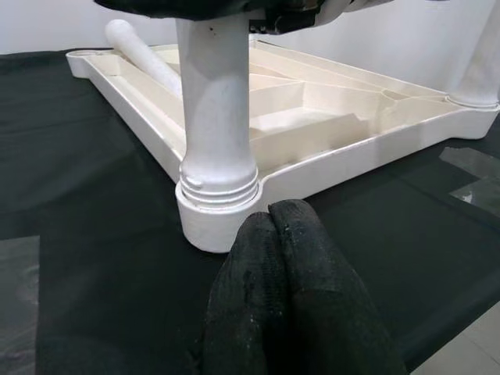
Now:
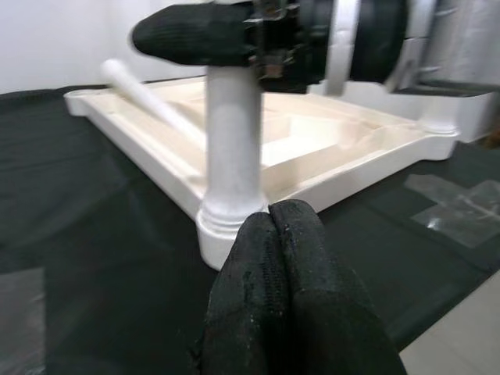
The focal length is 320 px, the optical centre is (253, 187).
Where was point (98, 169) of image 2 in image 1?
[102, 134]
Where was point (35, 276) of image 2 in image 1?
[30, 246]
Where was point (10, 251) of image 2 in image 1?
[4, 218]
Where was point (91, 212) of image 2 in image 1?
[92, 180]
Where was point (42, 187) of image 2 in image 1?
[41, 152]
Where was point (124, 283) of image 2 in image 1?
[126, 258]
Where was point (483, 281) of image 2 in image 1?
out of view
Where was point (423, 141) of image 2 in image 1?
[456, 115]
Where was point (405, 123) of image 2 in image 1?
[435, 95]
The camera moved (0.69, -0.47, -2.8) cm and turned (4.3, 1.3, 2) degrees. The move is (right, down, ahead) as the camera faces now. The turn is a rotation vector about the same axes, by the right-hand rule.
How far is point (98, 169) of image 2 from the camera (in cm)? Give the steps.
Match in image 1: (102, 134)
Lens distortion: small
Corrected for the turn = (102, 134) rotated by (-4.3, -1.3, -2) degrees = (93, 163)
Shift in y = 163 − 169 = -6 px, too small to triangulate
Depth by eye ≈ 39.2 cm
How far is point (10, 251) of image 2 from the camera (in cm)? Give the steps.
Match in image 1: (4, 218)
Lens distortion: small
Corrected for the turn = (4, 218) rotated by (-4.3, -1.3, -2) degrees = (-9, 252)
Shift in x = -9 − 10 = -19 px
Pixels from centre = -9 − 253 = -262 px
Depth = (focal length × move right − pixels from centre × move ahead) / shift = (320 × 0.69 − (-262) × (-2.8)) / (-19) = (220.8 − 733.6) / (-19) = -512.8 / (-19) = 27.0 cm
